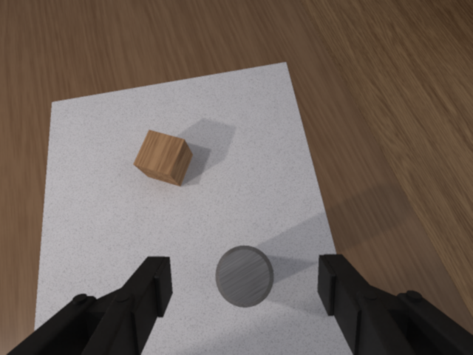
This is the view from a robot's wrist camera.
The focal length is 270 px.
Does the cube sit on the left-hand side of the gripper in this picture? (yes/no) Yes.
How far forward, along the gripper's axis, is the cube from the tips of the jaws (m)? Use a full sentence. The remaining forward travel before the fingers are even with the cube is 0.248 m.
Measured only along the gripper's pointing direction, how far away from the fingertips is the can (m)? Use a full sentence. Projected onto the approach axis, the distance from the fingertips to the can comes to 0.100 m.
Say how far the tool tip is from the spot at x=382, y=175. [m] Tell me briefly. Distance from the fingertips to the spot at x=382, y=175: 0.346 m.
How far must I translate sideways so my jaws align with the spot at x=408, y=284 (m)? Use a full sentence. To be in line with the spot at x=408, y=284, the fingertips should slide 0.216 m right.
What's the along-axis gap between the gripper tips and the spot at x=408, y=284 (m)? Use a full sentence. Measured along the approach axis, the fingertips are short of the spot at x=408, y=284 by 0.202 m.
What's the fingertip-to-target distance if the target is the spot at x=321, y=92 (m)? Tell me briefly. The spot at x=321, y=92 lies roughly 0.396 m from the fingertips.
